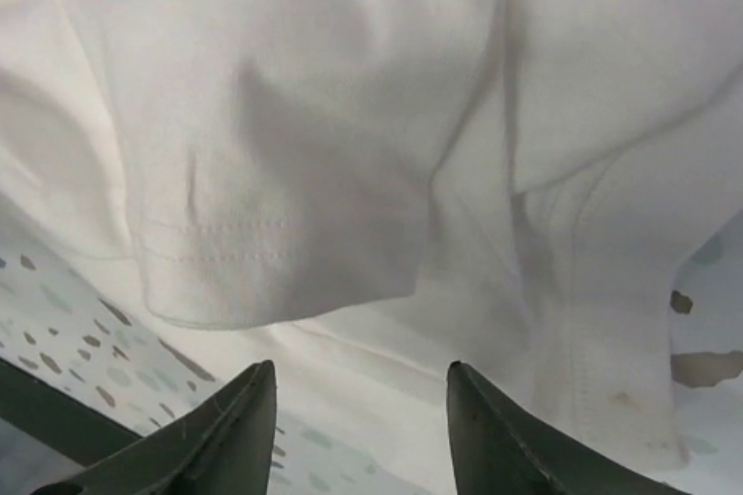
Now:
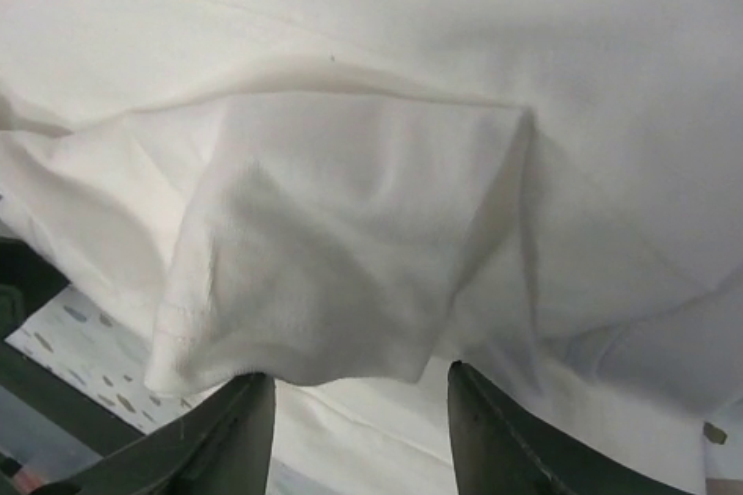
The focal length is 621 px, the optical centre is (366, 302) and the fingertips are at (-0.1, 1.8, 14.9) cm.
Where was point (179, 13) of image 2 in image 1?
out of view
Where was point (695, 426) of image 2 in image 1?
[663, 296]
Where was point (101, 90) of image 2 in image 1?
out of view
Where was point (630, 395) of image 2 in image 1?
[602, 262]
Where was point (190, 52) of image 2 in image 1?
out of view
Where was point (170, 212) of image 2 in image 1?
[112, 105]
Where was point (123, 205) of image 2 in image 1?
[52, 94]
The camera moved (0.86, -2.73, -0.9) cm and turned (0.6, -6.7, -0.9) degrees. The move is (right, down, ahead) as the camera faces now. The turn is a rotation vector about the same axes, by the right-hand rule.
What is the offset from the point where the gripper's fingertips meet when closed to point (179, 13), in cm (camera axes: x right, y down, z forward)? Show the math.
In image 1: out of view, so can't triangulate
Depth by eye ≈ 13.7 cm
Right of the camera = (x − centre x) × depth / focal length = (179 − 366) × 13.7 / 621 = -4.1 cm
Down from the camera = (y − centre y) × depth / focal length = (13 − 302) × 13.7 / 621 = -6.4 cm
Offset = (right, down, depth) − fingertips = (-4.1, -6.4, 13.7) − (-0.1, 1.8, 14.9) = (-4.0, -8.2, -1.2) cm
Between the fingers? no
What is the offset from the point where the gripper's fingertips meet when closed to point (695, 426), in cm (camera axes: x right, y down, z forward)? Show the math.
In image 1: (663, 296)
Lens distortion: small
With the camera's turn undone = (663, 296) rotated by (-0.6, 6.7, 0.9) degrees = (758, 308)
Disparity in y = 308 − 426 = -118 px
Pixels from centre = 308 − 302 = 6 px
Depth = (focal length × move down − pixels from centre × move ahead) / disparity = (621 × (-2.73) − 6 × (-0.9)) / (-118) = (-1695.33 − (-5.4)) / (-118) = -1689.93 / (-118) = 14.3 cm
Right of the camera = (x − centre x) × depth / focal length = (695 − 366) × 14.3 / 621 = 7.6 cm
Down from the camera = (y − centre y) × depth / focal length = (426 − 302) × 14.3 / 621 = 2.9 cm
Offset = (right, down, depth) − fingertips = (7.6, 2.9, 14.3) − (-0.1, 1.8, 14.9) = (7.7, 1.1, -0.6) cm
Between the fingers? no
